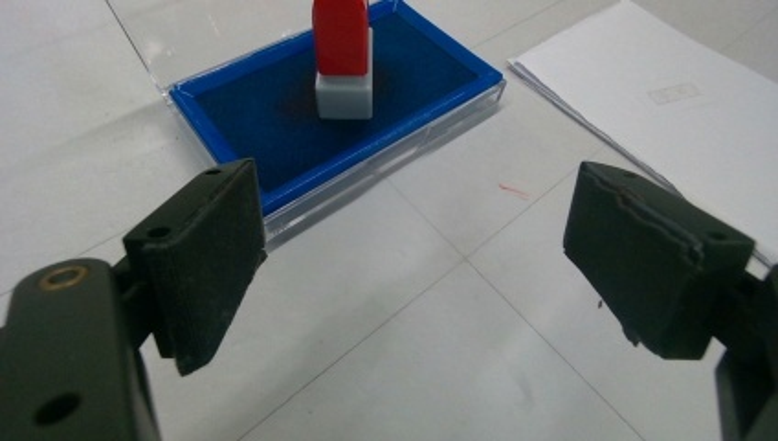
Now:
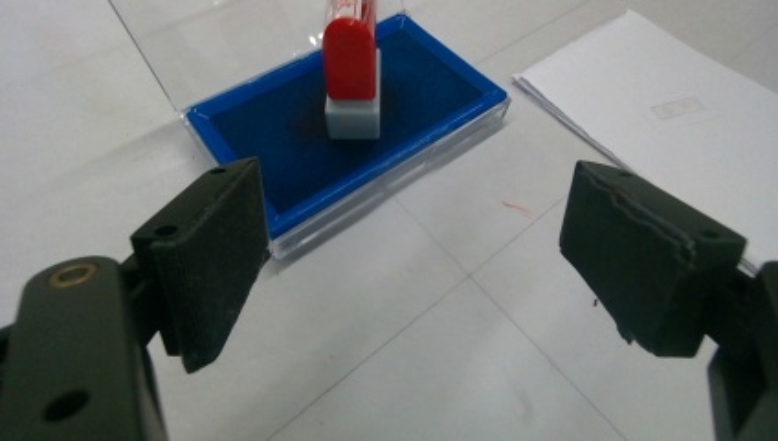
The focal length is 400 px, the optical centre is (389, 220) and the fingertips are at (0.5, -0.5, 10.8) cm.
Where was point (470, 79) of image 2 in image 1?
[465, 62]
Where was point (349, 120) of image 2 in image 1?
[340, 99]
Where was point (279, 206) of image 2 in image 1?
[266, 186]
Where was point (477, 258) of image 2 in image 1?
[474, 241]
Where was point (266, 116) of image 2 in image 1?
[254, 95]
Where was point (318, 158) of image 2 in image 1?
[307, 138]
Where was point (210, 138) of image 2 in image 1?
[194, 117]
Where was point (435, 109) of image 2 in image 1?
[429, 90]
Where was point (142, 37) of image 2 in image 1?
[126, 17]
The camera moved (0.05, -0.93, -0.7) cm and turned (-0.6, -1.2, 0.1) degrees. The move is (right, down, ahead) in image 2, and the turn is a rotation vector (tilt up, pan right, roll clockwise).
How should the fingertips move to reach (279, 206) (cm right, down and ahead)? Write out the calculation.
Match in image 1: (266, 186)
Lens distortion: small
With the camera's turn undone = (266, 186) rotated by (0.6, 1.2, -0.1) degrees = (275, 182)
Disparity in y = 182 - 206 = -24 px
Pixels from centre = 182 - 220 = -38 px
Depth = (focal length × move down - pixels from centre × move ahead) / disparity = (400 × (-0.93) - (-38) × (-0.7)) / (-24) = (-372 - 26.6) / (-24) = -398.6 / (-24) = 16.6 cm
Right of the camera = (x - centre x) × depth / focal length = (279 - 389) × 16.6 / 400 = -4.6 cm
Down from the camera = (y - centre y) × depth / focal length = (206 - 220) × 16.6 / 400 = -0.6 cm
From the fingertips = (right, down, depth) - fingertips = (-4.6, -0.6, 16.6) - (0.5, -0.5, 10.8) = (-5.1, -0.1, 5.8) cm
Is that point where the fingertips would close? no
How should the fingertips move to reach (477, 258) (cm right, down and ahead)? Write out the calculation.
Match in image 1: (474, 241)
Lens distortion: small
With the camera's turn undone = (474, 241) rotated by (0.6, 1.2, -0.1) degrees = (483, 237)
Disparity in y = 237 - 258 = -21 px
Pixels from centre = 237 - 220 = 17 px
Depth = (focal length × move down - pixels from centre × move ahead) / disparity = (400 × (-0.93) - 17 × (-0.7)) / (-21) = (-372 - (-11.9)) / (-21) = -360.1 / (-21) = 17.1 cm
Right of the camera = (x - centre x) × depth / focal length = (477 - 389) × 17.1 / 400 = 3.8 cm
Down from the camera = (y - centre y) × depth / focal length = (258 - 220) × 17.1 / 400 = 1.6 cm
From the fingertips = (right, down, depth) - fingertips = (3.8, 1.6, 17.1) - (0.5, -0.5, 10.8) = (3.3, 2.1, 6.3) cm
Is that point where the fingertips would close? no
